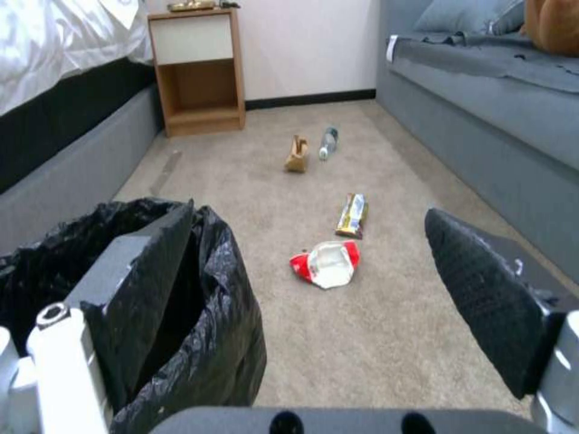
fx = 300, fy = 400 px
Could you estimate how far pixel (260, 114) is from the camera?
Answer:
Depth: 175.1 centimetres.
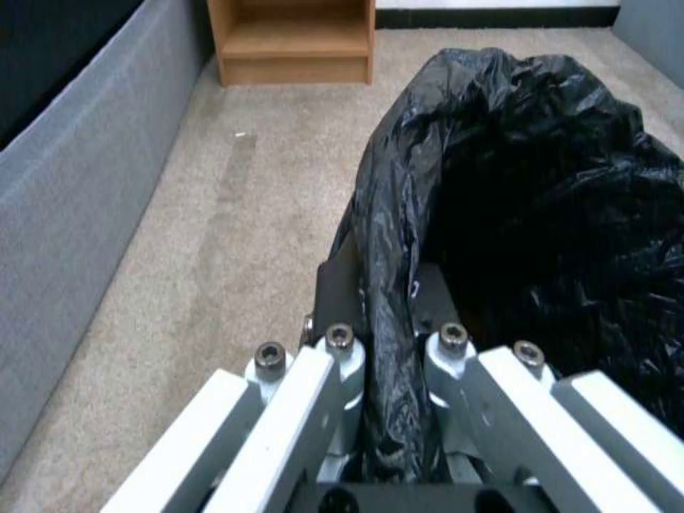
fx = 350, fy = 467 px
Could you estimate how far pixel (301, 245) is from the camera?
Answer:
Depth: 57.4 centimetres.
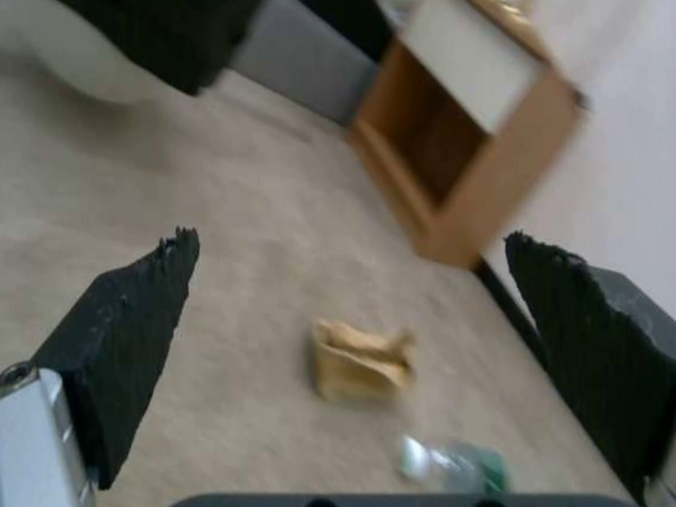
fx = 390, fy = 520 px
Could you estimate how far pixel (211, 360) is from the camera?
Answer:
Depth: 40.5 centimetres.
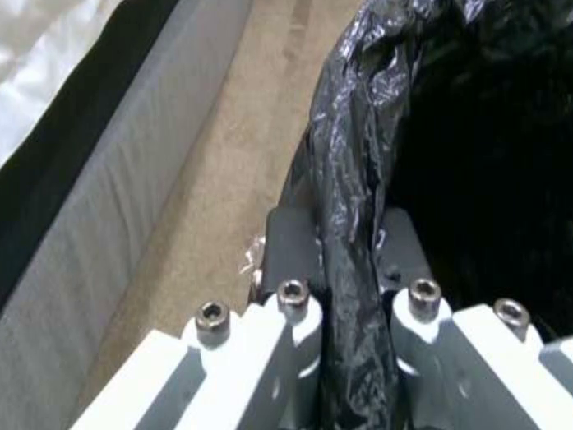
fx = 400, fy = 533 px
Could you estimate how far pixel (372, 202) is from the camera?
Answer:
Depth: 10.7 centimetres.
